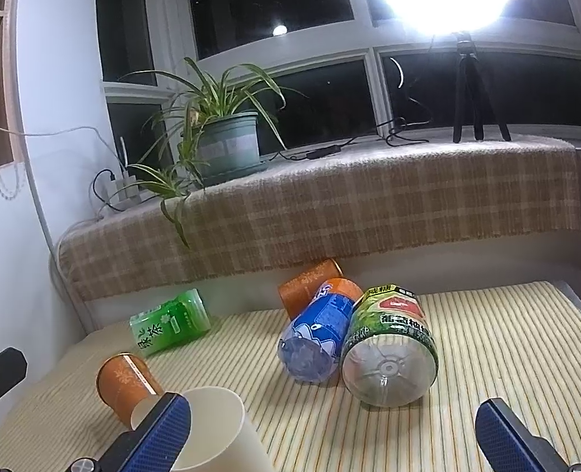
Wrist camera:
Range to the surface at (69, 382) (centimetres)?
42.5
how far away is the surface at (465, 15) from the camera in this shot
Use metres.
0.420
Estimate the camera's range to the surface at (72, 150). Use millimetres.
679
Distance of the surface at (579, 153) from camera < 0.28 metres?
No
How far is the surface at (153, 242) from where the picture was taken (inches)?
21.1
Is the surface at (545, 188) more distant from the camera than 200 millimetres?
Yes
